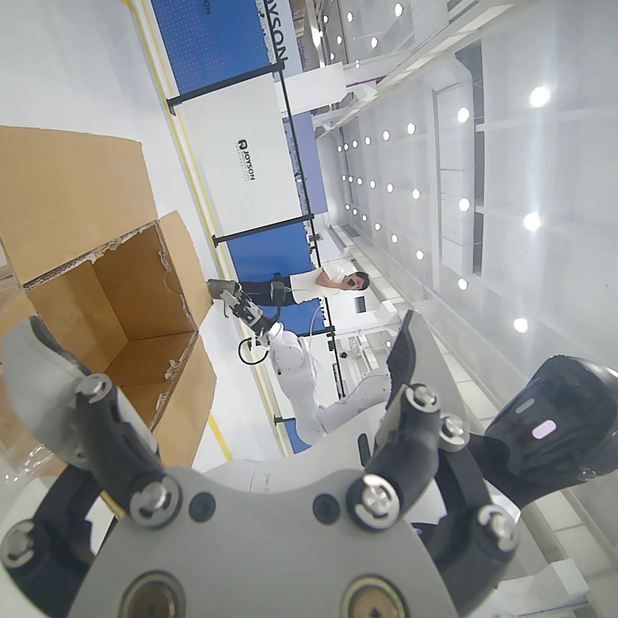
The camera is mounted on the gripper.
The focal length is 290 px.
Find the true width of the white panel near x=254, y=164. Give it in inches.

~36.4 in

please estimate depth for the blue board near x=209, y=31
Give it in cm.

~240.2 cm

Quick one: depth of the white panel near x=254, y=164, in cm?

~286.3 cm

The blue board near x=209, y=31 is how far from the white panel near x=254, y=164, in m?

~1.150 m

